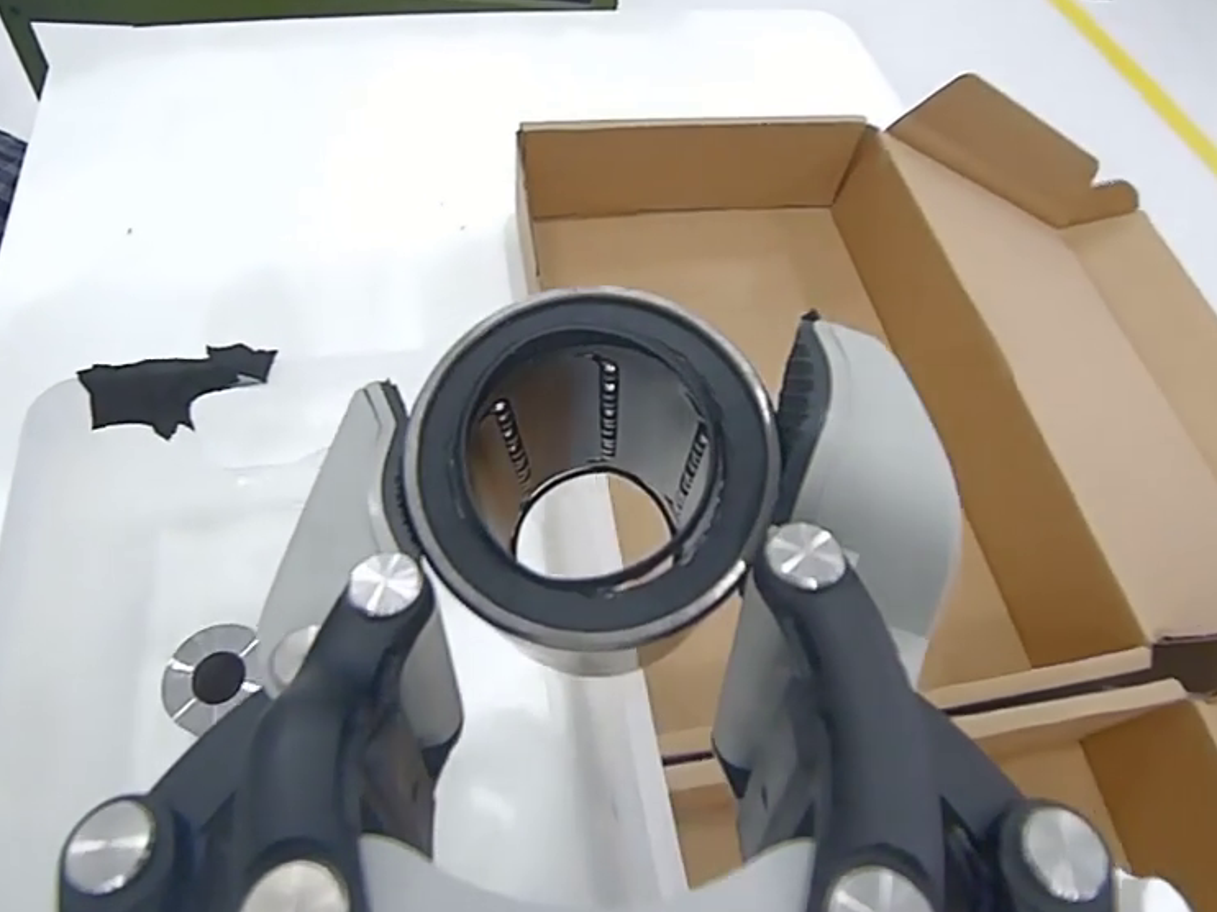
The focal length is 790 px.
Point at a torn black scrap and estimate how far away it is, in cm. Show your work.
Location: (158, 389)
Edge pixels: (90, 408), (264, 382)
Apparent span = sqrt((264 - 90)^2 + (408 - 382)^2) = 176 px
Actual span ≈ 6.2 cm
Depth = focal length * actual span / apparent span = 790 * 6.2 / 176 = 27.8 cm
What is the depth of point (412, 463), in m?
0.105
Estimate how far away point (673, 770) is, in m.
0.252
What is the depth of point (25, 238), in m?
0.429
